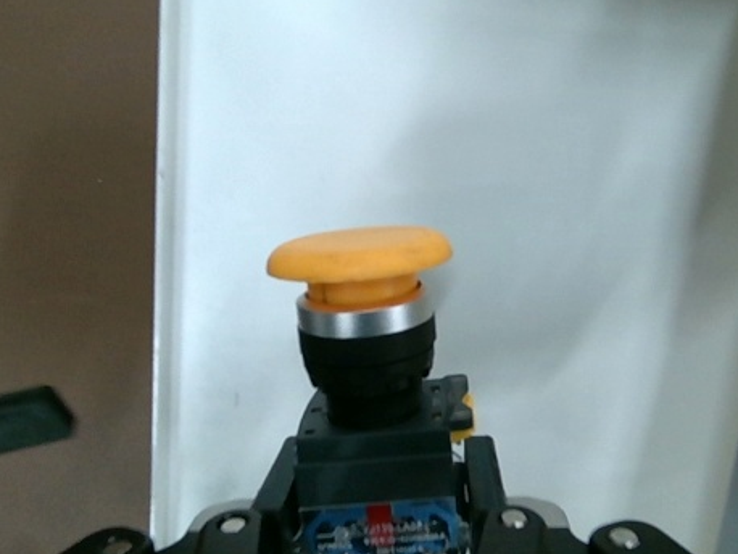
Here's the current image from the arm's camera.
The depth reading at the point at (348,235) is 0.145 meters.
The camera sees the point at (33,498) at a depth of 0.480 meters.
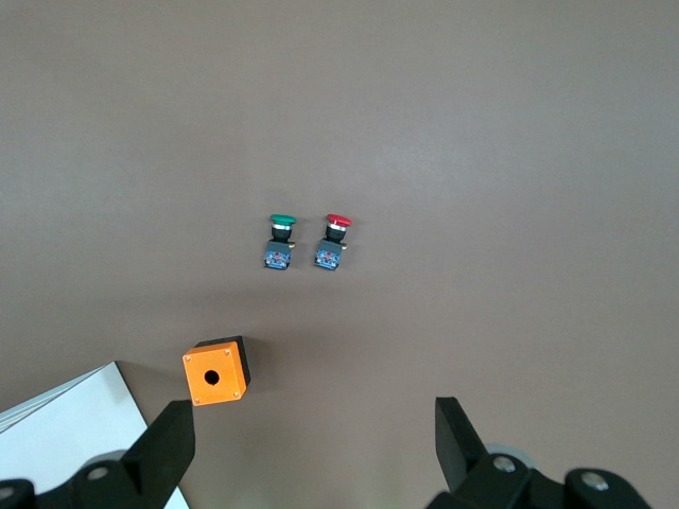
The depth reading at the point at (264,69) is 0.600 meters.
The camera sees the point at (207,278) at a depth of 0.639 meters.
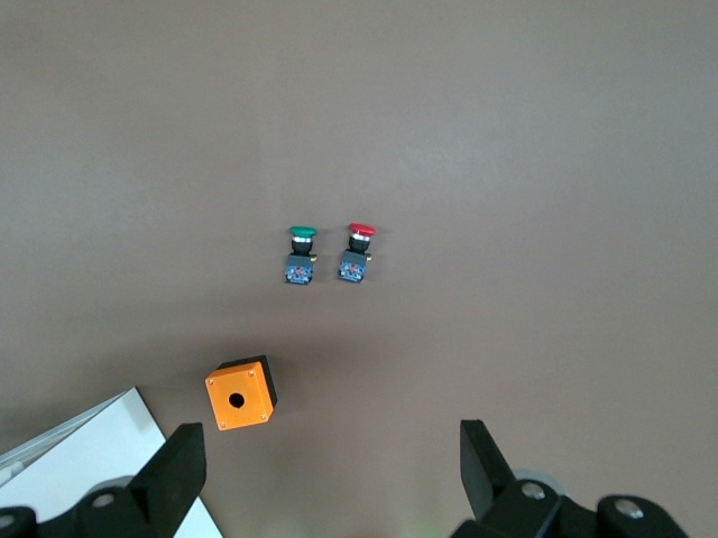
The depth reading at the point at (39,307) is 0.655 meters.
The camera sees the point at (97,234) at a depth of 0.636 meters.
